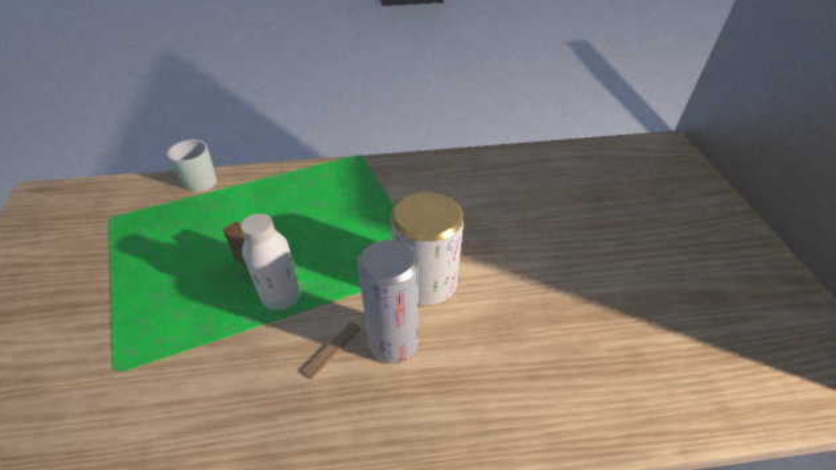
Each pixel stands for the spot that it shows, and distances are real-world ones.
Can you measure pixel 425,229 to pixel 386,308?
around 9.5 cm

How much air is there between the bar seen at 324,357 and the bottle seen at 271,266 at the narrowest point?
around 7.1 cm

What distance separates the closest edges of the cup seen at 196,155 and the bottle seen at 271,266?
around 21.6 cm

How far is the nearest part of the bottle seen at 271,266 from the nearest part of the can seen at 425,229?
around 11.0 cm

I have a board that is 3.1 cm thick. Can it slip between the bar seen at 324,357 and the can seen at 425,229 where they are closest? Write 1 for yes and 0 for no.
1

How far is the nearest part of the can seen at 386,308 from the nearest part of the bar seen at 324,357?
around 1.5 cm

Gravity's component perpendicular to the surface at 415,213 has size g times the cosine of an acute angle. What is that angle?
around 0 degrees

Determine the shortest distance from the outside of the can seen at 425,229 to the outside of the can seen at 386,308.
around 2.8 cm

